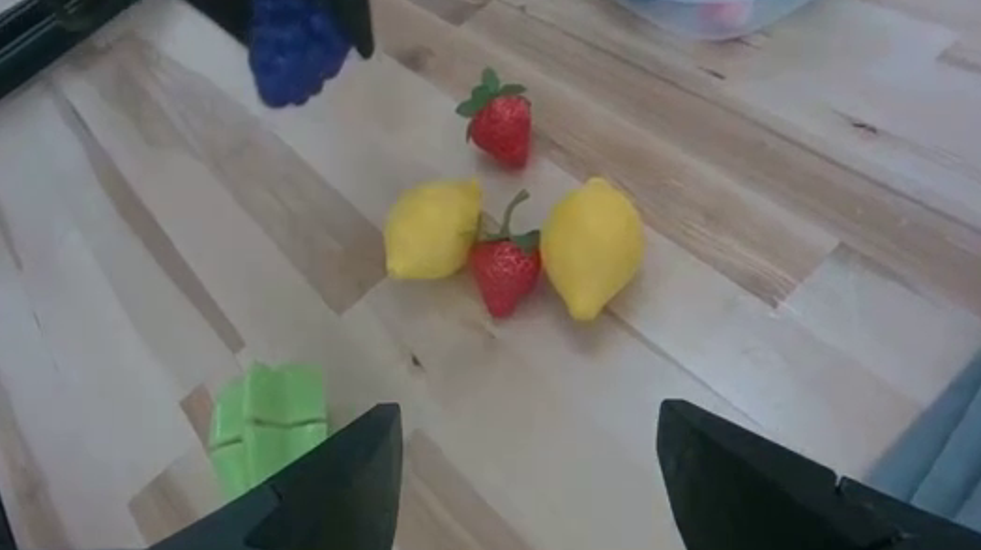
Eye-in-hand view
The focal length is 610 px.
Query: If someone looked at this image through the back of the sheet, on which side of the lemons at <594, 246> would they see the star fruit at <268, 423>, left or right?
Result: right
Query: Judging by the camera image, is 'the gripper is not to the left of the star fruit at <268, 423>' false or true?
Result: true
